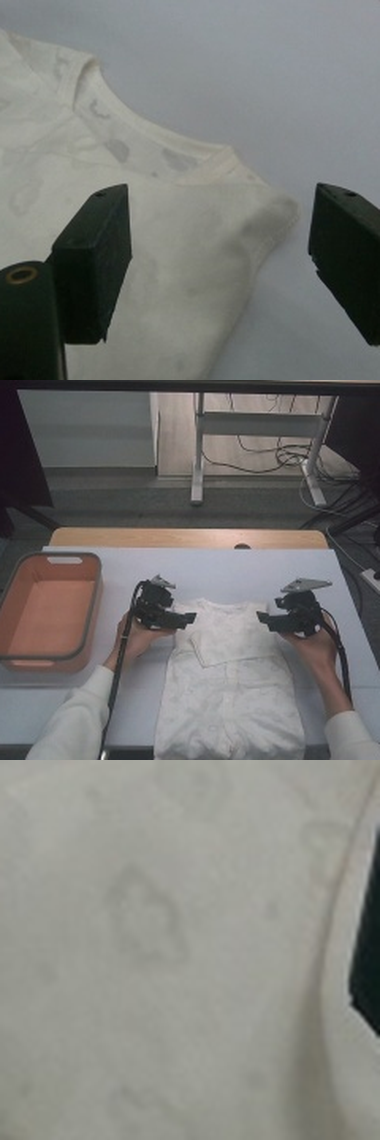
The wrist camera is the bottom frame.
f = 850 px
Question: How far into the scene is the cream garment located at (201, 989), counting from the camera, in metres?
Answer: 0.14m

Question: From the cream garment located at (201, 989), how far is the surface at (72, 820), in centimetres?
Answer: 4cm

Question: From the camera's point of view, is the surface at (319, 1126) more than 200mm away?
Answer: No

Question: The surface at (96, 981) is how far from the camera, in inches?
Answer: 5in

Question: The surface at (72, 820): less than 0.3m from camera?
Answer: Yes

